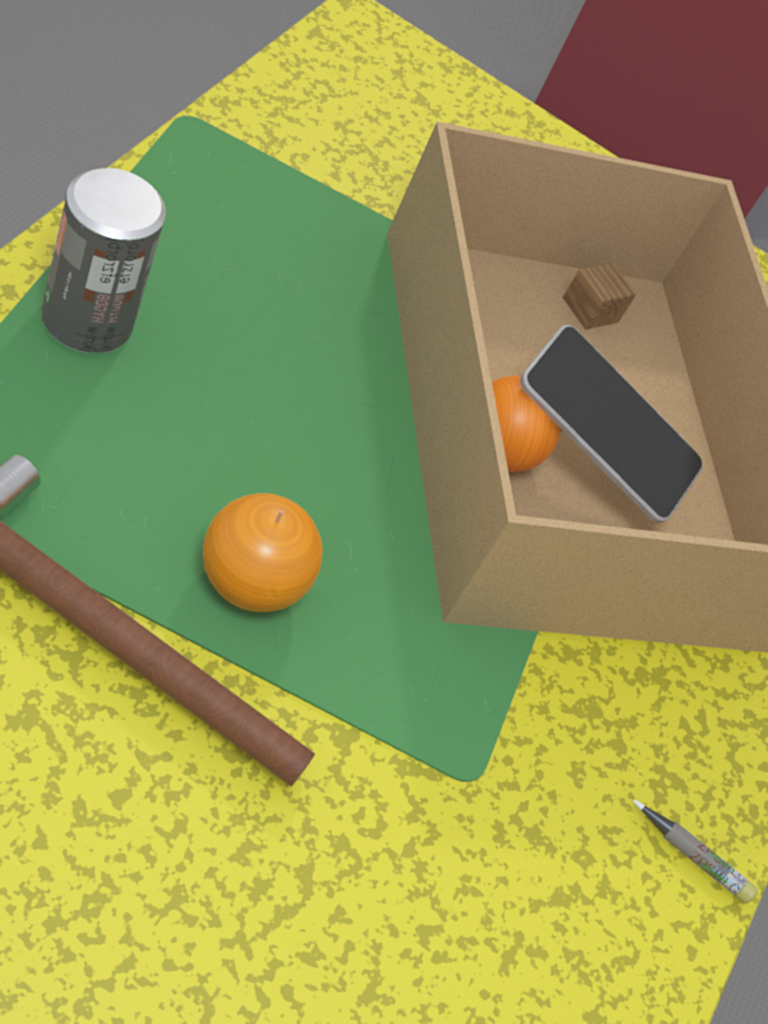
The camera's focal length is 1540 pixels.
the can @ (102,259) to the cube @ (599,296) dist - 43.2 centimeters
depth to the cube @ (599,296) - 125.3 centimeters
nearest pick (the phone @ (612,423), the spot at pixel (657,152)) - the phone @ (612,423)
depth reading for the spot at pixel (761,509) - 115.8 centimeters
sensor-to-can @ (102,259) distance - 101.8 centimeters
